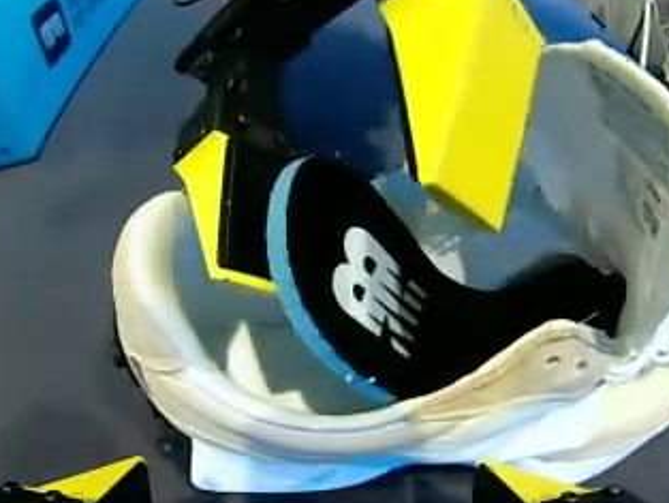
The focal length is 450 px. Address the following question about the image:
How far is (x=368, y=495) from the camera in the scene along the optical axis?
0.175 metres

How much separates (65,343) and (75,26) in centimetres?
32.6

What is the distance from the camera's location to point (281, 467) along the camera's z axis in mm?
158

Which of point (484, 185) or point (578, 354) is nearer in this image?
point (484, 185)

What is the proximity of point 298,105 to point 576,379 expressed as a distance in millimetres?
288

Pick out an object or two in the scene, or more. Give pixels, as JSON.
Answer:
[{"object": "insole", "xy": [381, 287]}]

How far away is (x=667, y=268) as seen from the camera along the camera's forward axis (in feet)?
0.300

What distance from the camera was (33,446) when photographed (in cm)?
17.7

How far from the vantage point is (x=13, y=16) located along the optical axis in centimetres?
25.1

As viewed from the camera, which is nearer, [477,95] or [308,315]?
[477,95]

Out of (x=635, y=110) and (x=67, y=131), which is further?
(x=67, y=131)

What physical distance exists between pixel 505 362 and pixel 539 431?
6.1 cm

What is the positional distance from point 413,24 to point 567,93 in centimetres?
5.5

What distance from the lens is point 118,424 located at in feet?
0.617

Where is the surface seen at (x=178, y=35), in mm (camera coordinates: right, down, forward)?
(-162, -235, 425)

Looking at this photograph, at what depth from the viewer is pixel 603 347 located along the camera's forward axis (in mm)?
104

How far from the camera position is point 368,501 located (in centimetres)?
17.3

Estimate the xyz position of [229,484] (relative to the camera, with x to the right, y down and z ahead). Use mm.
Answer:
(-43, 96, 165)
